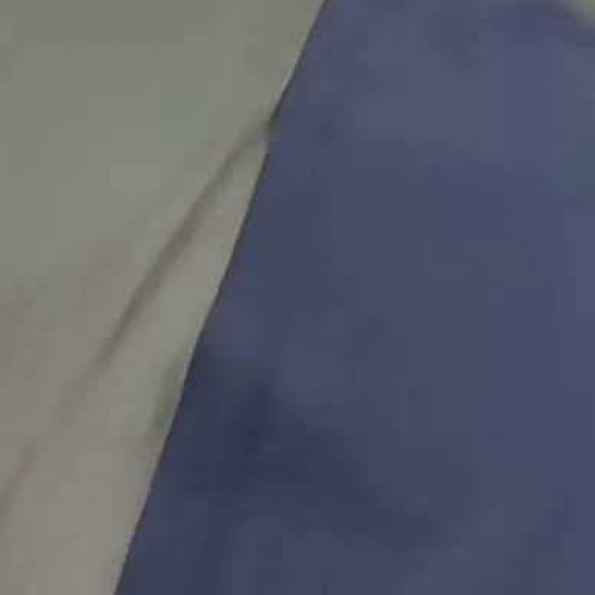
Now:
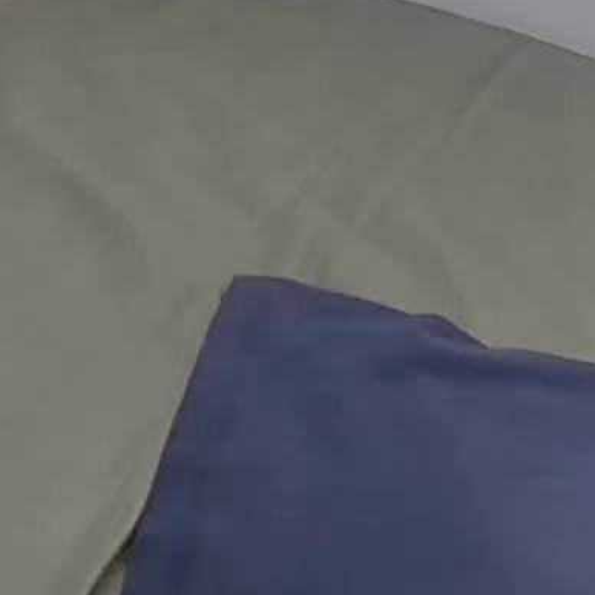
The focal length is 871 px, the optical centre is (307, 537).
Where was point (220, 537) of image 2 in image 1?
[360, 120]
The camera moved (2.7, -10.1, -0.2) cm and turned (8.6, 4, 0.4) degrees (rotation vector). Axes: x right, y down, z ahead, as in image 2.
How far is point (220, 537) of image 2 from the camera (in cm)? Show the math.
Match in image 1: (360, 120)
Lens distortion: too large to triangulate
Depth: about 30.2 cm
